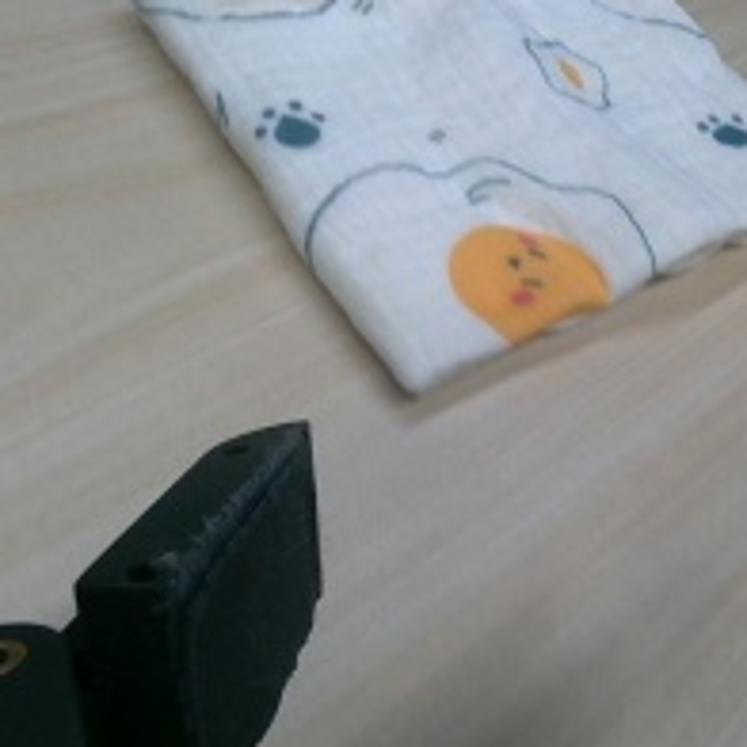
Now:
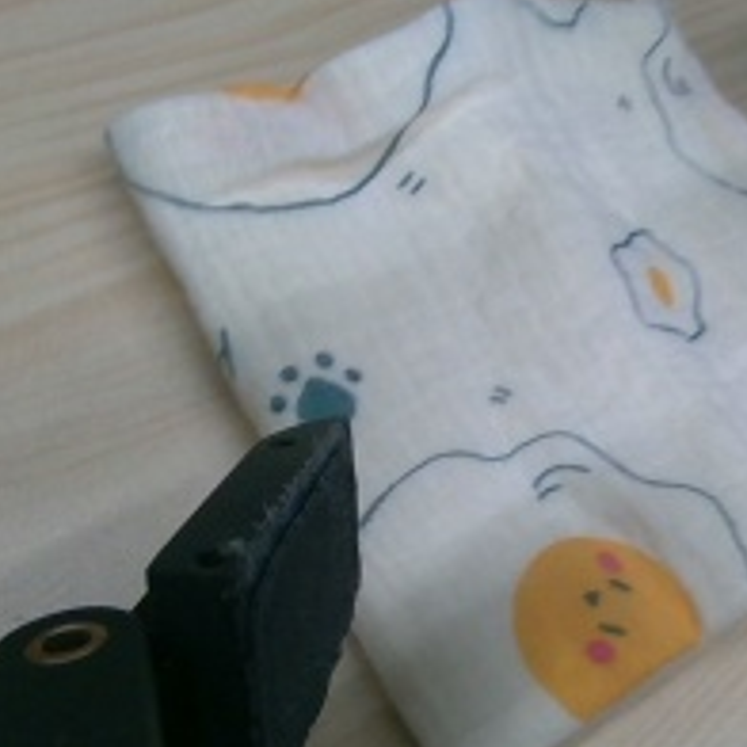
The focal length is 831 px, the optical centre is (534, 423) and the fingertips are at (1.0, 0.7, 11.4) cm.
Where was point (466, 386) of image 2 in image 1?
[410, 127]
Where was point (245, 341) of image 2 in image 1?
[235, 97]
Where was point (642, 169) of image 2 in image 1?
[557, 6]
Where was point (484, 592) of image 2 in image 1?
[425, 251]
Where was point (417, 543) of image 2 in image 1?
[370, 214]
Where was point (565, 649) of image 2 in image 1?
[494, 294]
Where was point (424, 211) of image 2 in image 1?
[374, 24]
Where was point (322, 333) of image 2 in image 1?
[293, 90]
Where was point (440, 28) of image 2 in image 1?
out of view
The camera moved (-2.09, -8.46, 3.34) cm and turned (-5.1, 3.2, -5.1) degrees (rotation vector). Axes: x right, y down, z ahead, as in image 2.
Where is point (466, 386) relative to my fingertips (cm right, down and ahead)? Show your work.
Match in image 1: (410, 127)
Lens distortion: small
Corrected for the turn = (410, 127) rotated by (5.1, -3.2, 5.1) degrees = (388, 25)
Parallax in y = 25 - 386 = -361 px
Pixels from centre = 25 - 423 = -398 px
Depth = (focal length × move down - pixels from centre × move ahead) / parallax = (831 × (-8.46) - (-398) × 3.34) / (-361) = (-7030.26 - (-1329.32)) / (-361) = -5700.94 / (-361) = 15.8 cm
Right of the camera = (x - centre x) × depth / focal length = (466 - 534) × 15.8 / 831 = -1.3 cm
Down from the camera = (y - centre y) × depth / focal length = (386 - 423) × 15.8 / 831 = -0.7 cm
From the fingertips = (right, down, depth) - fingertips = (-1.3, -0.7, 15.8) - (1.0, 0.7, 11.4) = (-2.3, -1.4, 4.4) cm
Would the fingertips close on that exact spot? no
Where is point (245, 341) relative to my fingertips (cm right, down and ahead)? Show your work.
Match in image 1: (235, 97)
Lens distortion: small
Corrected for the turn = (235, 97) rotated by (5.1, -3.2, 5.1) degrees = (203, -30)
Parallax in y = -30 - 341 = -371 px
Pixels from centre = -30 - 423 = -453 px
Depth = (focal length × move down - pixels from centre × move ahead) / parallax = (831 × (-8.46) - (-453) × 3.34) / (-371) = (-7030.26 - (-1513.02)) / (-371) = -5517.24 / (-371) = 14.9 cm
Right of the camera = (x - centre x) × depth / focal length = (245 - 534) × 14.9 / 831 = -5.2 cm
Down from the camera = (y - centre y) × depth / focal length = (341 - 423) × 14.9 / 831 = -1.5 cm
From the fingertips = (right, down, depth) - fingertips = (-5.2, -1.5, 14.9) - (1.0, 0.7, 11.4) = (-6.2, -2.2, 3.5) cm
Would the fingertips close on that exact spot? no
